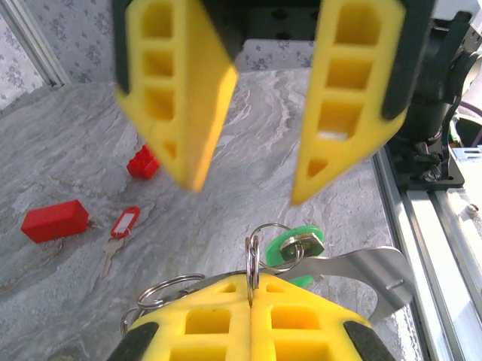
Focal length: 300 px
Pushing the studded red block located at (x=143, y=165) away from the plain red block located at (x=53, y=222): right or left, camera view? right
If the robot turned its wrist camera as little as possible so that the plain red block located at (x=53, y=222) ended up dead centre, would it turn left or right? left
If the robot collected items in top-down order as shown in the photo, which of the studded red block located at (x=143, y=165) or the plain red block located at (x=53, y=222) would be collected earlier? the studded red block
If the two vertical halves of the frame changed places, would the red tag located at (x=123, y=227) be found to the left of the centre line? no
